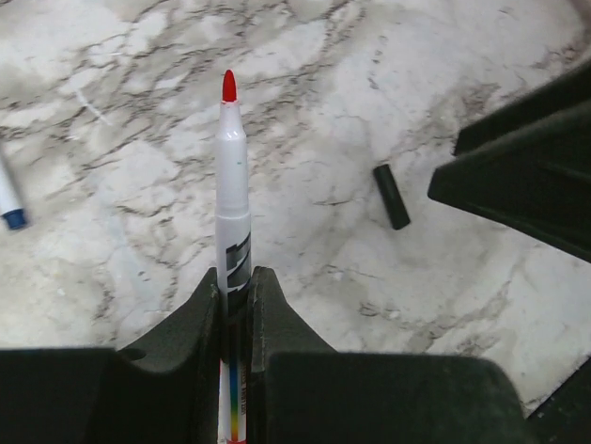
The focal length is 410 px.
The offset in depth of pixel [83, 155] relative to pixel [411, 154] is -77 millimeters.
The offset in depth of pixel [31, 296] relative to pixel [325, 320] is -55 millimeters.
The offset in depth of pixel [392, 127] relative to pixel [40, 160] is 83 millimeters.
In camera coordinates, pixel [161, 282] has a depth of 211 millimeters.
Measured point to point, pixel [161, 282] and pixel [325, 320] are 98 millimeters apart.
